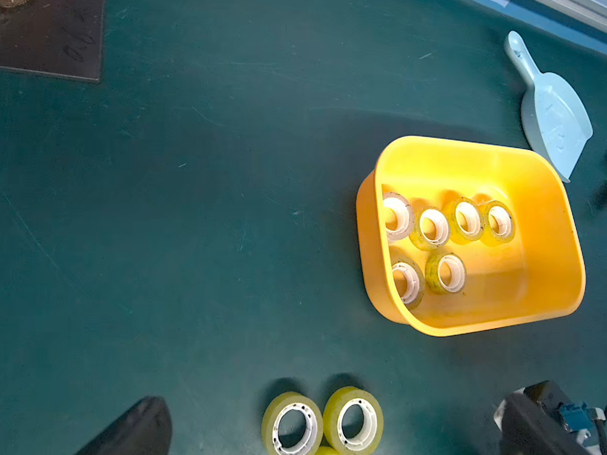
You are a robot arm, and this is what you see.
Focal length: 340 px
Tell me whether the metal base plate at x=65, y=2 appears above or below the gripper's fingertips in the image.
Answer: The metal base plate at x=65, y=2 appears above the gripper's fingertips in the image.
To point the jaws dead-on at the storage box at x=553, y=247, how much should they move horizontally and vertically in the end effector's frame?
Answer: Go 24.0cm to the right and 12.4cm down.
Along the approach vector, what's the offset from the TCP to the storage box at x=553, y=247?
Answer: It's 24.8cm.
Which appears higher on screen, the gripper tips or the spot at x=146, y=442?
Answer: In the photo, the gripper tips appear higher than the spot at x=146, y=442.
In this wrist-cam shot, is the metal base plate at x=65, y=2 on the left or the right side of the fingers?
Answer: Left, that's it.
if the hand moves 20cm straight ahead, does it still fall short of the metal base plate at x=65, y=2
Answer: Yes.
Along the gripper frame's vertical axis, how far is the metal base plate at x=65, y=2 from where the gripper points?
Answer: You'd move 9.9cm up.
